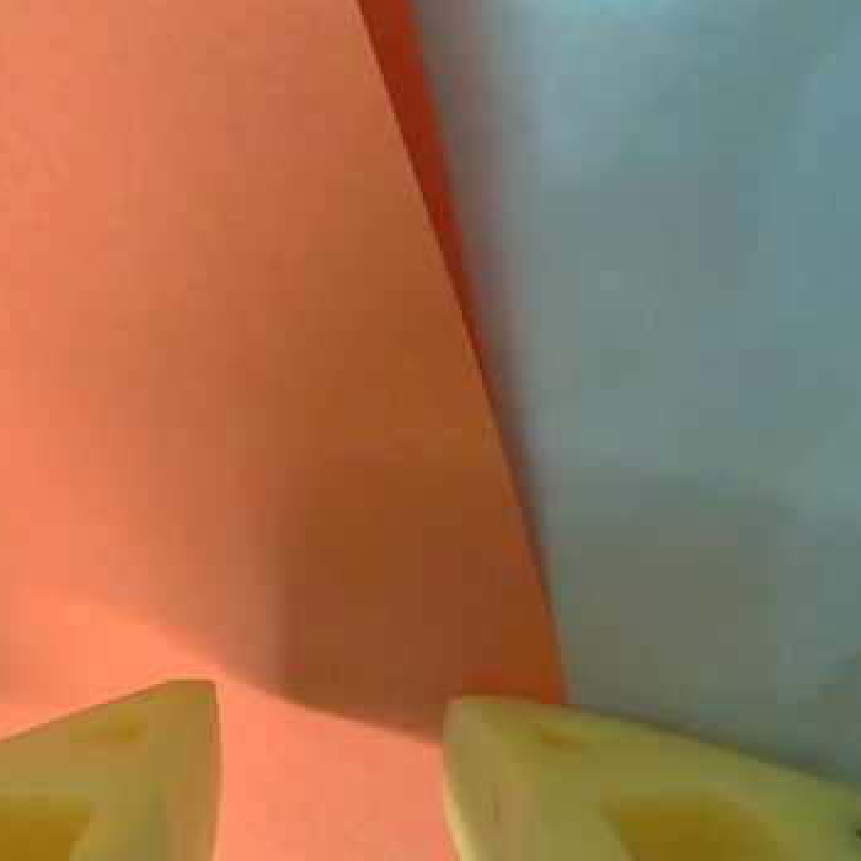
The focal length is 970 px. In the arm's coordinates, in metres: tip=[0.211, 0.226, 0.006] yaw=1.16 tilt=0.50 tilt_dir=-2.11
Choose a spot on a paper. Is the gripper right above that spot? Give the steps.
Paper: pixel (102, 252)
Spot straight below the gripper: (352, 725)
Gap right in the image ~ -0.024 m
Gap up in the image ~ 0.045 m
Image right, in the arm's axes = (cos(yaw), sin(yaw)) = (cos(1.16), sin(1.16)) = (0.399, 0.917)
Image up, in the arm's axes = (-sin(yaw), cos(yaw)) = (-0.917, 0.399)
Move = gap right * image right + gap up * image up = -0.024 * (0.399, 0.917) + 0.045 * (-0.917, 0.399) = (-0.051, -0.004) m
New position = tip + move = (0.211, 0.226) + (-0.051, -0.004) = (0.160, 0.222) m
Distance to move = sqrt((-0.051)**2 + (-0.004)**2) = 0.051 m
Lined up (within 0.02 m)? 0.051 >= 0.02, so no
